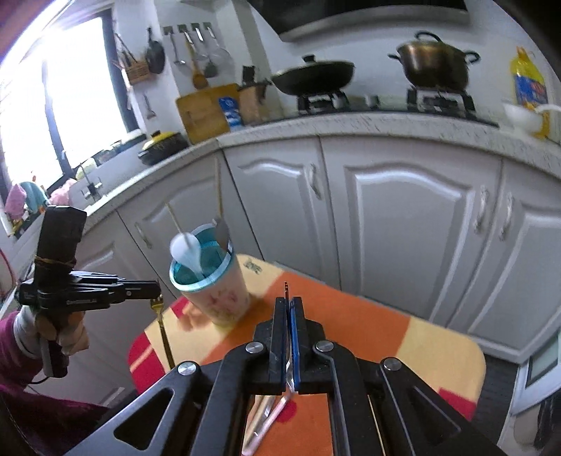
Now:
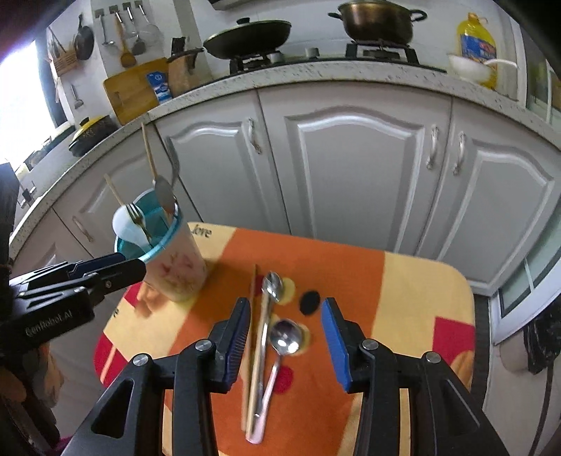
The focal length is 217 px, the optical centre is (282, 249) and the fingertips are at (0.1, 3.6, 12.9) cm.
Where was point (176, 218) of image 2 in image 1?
[230, 255]
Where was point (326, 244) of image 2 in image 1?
[358, 299]
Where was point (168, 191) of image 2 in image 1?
[225, 231]
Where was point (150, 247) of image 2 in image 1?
[203, 276]
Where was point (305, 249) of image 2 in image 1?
[339, 301]
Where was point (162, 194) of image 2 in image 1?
[219, 233]
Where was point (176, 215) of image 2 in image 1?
[230, 252]
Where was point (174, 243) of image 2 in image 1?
[224, 279]
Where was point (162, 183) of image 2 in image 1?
[221, 224]
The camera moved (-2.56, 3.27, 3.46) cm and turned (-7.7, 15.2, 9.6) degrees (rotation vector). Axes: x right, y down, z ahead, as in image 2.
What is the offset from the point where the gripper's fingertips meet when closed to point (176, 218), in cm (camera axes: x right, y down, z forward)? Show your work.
Same point in image 1: (230, 255)
Lens distortion: too large to triangulate
Depth by eye ≈ 25.3 cm
Right of the camera ≈ -13.6 cm
Down from the camera ≈ -3.9 cm
Offset = (right, down, depth) - fingertips = (-13.6, -3.9, 25.3) - (0.1, 3.6, 12.9) = (-13.7, -7.5, 12.4) cm
Between the fingers? no
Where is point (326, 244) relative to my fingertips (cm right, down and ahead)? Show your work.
Same point in image 1: (358, 299)
Lens distortion: too large to triangulate
Depth by eye ≈ 33.8 cm
Right of the camera = (x - centre x) × depth / focal length = (326 - 282) × 33.8 / 217 = 6.9 cm
Down from the camera = (y - centre y) × depth / focal length = (244 - 249) × 33.8 / 217 = -0.8 cm
Offset = (right, down, depth) - fingertips = (6.9, -0.8, 33.8) - (0.1, 3.6, 12.9) = (6.8, -4.4, 20.9) cm
Between the fingers? no
